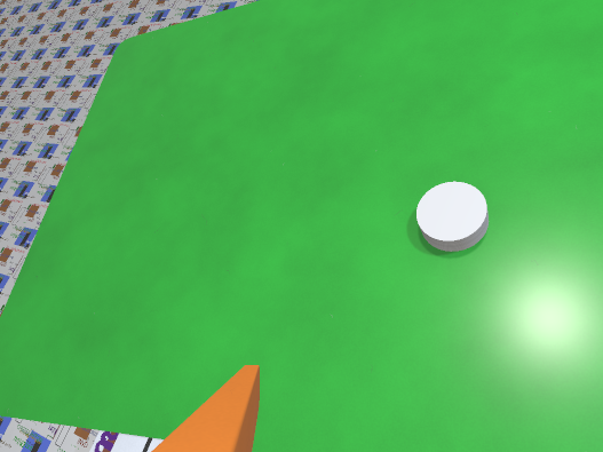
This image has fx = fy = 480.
Q: Measure the spot at pixel x=461, y=102 to the cap at x=453, y=216, straight line. Answer in centimeters. Roughly is fine.
A: 8
Q: Please tell me the depth of the cap at x=453, y=216 as seen from the camera. Answer in centimeters. Roughly is fine.
A: 22
Q: What's the camera depth reading for the spot at pixel x=542, y=120? Answer in centimeters. Roughly is fine.
A: 24
Q: Guess how far the spot at pixel x=357, y=113 is from the lens. Answer in centimeters. Roughly is fine.
A: 29
